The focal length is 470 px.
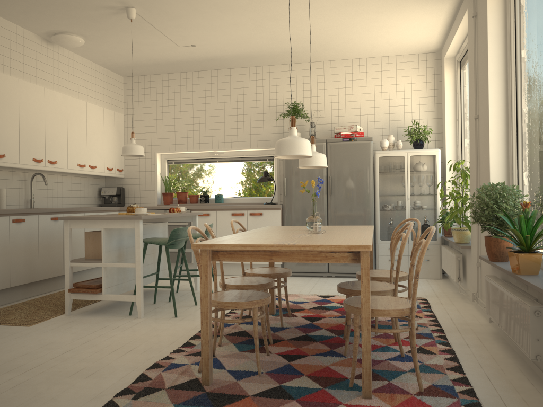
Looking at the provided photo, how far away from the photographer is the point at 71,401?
2299 millimetres

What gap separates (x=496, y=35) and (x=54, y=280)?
4990 mm

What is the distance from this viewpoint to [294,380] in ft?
8.28

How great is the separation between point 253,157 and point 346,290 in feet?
13.8

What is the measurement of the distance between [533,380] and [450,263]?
2507 millimetres

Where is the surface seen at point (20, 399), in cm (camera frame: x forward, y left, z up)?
(234, 125, -99)

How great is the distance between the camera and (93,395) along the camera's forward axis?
2379 mm

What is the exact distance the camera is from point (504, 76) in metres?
3.60

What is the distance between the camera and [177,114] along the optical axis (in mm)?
6939

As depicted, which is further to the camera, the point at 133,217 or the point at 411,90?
the point at 411,90

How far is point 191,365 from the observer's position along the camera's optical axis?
271 centimetres

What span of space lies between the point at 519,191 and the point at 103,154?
208 inches

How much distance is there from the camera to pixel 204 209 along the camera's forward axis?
6264mm

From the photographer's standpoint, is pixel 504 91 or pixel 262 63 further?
pixel 262 63

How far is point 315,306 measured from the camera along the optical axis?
4292mm

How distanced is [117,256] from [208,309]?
2113mm

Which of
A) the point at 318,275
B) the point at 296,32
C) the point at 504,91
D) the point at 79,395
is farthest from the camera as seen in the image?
the point at 318,275

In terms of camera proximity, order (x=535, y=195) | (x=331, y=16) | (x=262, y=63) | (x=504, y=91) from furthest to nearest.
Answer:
(x=262, y=63), (x=331, y=16), (x=504, y=91), (x=535, y=195)

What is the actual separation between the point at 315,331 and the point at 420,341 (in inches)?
29.0

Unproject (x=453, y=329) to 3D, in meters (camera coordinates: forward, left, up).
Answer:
(3.48, -1.35, -0.96)

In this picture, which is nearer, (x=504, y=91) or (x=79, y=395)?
(x=79, y=395)

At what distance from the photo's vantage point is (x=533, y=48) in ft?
10.2

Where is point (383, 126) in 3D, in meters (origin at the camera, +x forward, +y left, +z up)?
(6.29, -1.49, 0.98)
